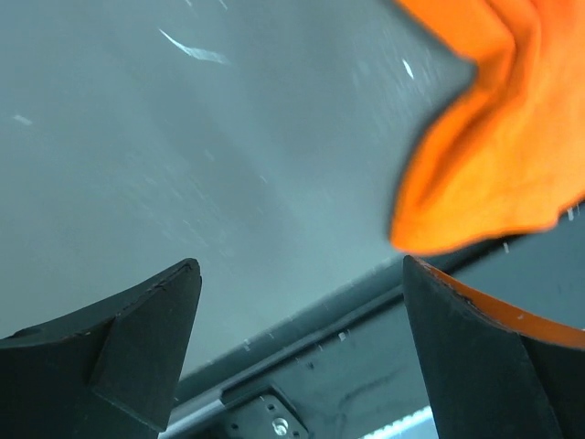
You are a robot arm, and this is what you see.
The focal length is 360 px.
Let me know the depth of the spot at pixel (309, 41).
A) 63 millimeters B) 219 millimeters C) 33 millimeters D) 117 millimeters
B
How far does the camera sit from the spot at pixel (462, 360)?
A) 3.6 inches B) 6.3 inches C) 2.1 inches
A
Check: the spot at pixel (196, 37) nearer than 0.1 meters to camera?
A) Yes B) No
B
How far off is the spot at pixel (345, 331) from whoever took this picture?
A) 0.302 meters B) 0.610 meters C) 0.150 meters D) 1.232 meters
A
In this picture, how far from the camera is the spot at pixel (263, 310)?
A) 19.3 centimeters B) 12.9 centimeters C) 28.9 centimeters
C
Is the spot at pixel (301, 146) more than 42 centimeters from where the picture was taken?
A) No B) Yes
A
